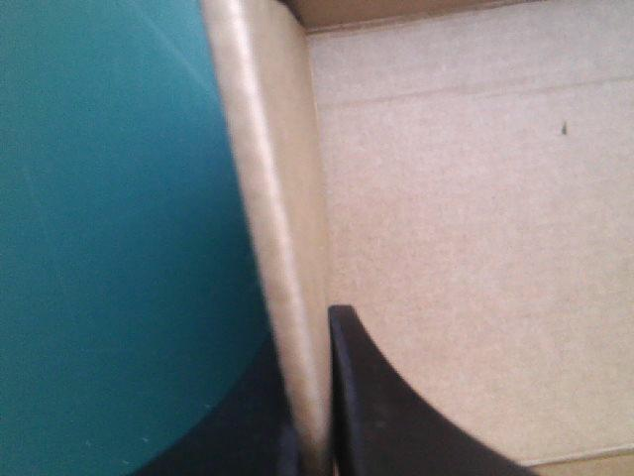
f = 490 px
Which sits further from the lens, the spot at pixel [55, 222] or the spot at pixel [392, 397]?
the spot at pixel [55, 222]

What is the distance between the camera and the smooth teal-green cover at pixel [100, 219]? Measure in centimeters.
approx. 20.0 centimetres

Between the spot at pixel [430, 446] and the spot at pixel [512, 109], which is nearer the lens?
the spot at pixel [430, 446]

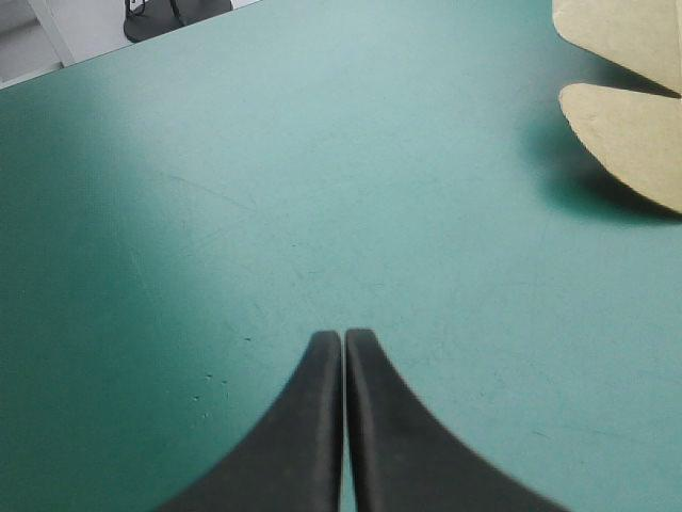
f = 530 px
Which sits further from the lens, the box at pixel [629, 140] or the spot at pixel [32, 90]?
the spot at pixel [32, 90]

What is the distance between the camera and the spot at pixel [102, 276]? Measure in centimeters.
approx. 37.0 centimetres

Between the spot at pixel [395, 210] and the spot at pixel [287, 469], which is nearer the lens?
the spot at pixel [287, 469]

